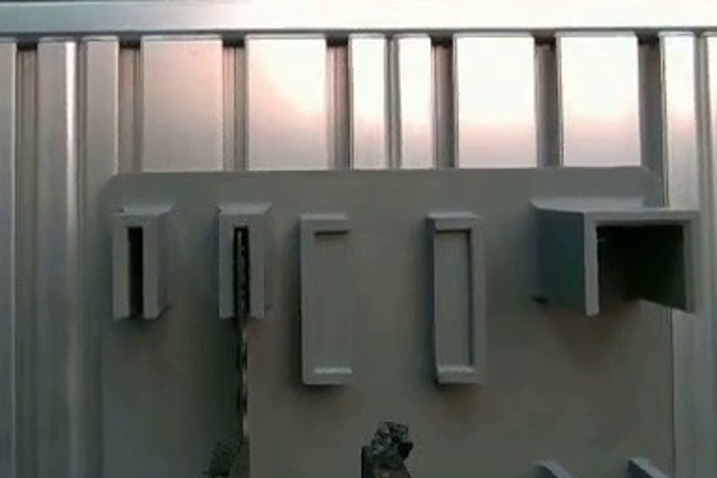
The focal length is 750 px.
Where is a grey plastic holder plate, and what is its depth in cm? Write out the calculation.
Position in the image: (401, 310)
Endpoints: (103, 384), (671, 377)
Size in pixels = sqrt((671 - 103)**2 + (384 - 377)**2) = 568 px
Physical size ~ 21.0 cm
Depth = focal length * physical size / size in pixels = 750 * 21.0 / 568 = 27.7 cm
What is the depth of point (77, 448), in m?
0.279
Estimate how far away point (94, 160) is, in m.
0.283
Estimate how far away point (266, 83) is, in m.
0.284
